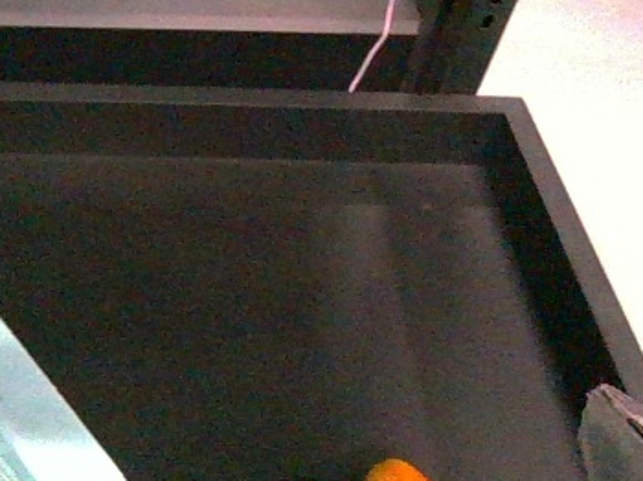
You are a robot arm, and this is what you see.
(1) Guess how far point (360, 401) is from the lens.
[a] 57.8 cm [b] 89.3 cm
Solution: [a]
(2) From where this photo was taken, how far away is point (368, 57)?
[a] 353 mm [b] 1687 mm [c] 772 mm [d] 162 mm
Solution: [c]
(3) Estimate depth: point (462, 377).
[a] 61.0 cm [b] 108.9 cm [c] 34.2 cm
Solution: [a]
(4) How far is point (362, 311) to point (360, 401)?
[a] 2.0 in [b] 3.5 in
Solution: [b]
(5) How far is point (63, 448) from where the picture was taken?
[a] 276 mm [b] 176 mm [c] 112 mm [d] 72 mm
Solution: [b]
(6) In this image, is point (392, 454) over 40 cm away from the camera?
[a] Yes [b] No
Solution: [a]
